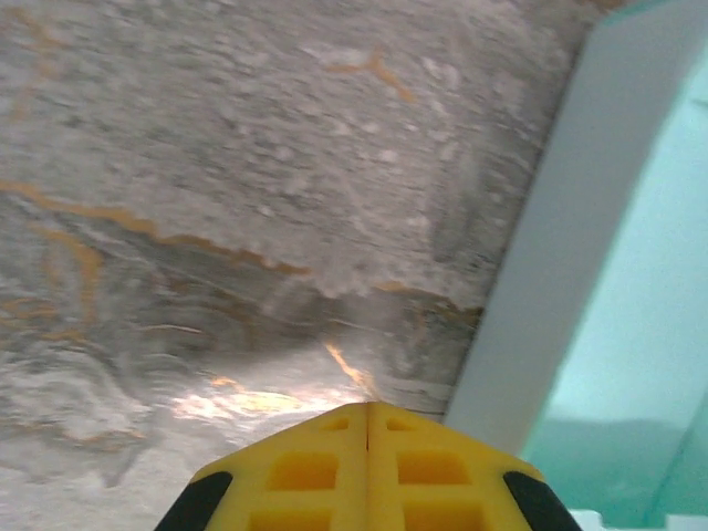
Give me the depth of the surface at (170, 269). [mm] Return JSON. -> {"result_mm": 97}
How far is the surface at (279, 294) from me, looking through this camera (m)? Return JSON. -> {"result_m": 0.105}
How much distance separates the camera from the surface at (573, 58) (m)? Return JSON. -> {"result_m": 0.109}
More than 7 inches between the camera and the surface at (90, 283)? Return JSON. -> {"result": false}
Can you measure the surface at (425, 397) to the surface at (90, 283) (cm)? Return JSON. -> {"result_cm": 9.0}
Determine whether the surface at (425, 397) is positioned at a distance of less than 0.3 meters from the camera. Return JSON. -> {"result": true}
